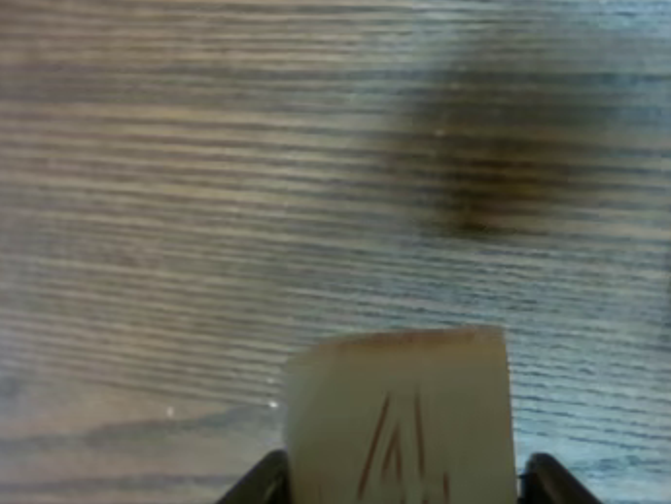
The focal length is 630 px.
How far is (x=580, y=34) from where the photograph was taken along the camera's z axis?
0.426 feet

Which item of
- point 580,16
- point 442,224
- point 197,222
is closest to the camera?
point 580,16

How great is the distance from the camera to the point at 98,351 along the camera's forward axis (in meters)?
0.191

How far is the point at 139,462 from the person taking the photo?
0.645 feet

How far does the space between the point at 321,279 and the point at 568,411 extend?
2.77 inches

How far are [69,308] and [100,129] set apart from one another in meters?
0.054

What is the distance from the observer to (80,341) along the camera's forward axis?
19.2cm

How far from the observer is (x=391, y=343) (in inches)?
3.57

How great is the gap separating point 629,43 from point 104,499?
197 mm

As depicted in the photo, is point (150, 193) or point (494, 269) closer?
point (494, 269)

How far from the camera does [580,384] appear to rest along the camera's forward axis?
148mm

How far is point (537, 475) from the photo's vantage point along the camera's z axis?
81mm

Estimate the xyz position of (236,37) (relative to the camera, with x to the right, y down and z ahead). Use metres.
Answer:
(-0.023, -0.051, 0.154)

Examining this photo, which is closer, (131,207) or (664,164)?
(664,164)

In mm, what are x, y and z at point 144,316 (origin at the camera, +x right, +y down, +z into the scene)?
(-52, 18, 183)

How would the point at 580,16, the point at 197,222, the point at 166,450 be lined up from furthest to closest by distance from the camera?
the point at 166,450 → the point at 197,222 → the point at 580,16

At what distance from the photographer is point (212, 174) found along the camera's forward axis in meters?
0.165

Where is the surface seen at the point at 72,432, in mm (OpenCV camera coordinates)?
(-79, 55, 202)

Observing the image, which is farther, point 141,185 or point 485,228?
point 141,185

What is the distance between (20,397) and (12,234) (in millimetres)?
52

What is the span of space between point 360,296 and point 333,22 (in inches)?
2.60

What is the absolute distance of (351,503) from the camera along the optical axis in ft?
0.286

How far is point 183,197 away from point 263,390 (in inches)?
2.21
